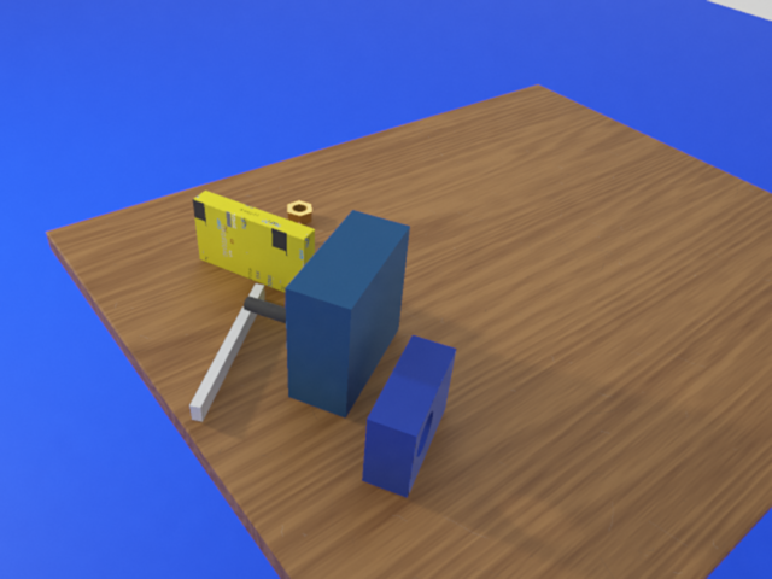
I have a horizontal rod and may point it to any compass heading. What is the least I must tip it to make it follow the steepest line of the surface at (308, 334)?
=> Roughly 90°.
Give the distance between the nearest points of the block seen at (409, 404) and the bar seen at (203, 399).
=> Roughly 6.5 inches.
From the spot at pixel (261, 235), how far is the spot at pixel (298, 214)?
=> Roughly 5.7 inches.
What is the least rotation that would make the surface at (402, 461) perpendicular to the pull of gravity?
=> Roughly 90°.
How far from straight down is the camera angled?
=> Roughly 51°.
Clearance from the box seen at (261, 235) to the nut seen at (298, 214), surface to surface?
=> Roughly 4.1 inches.
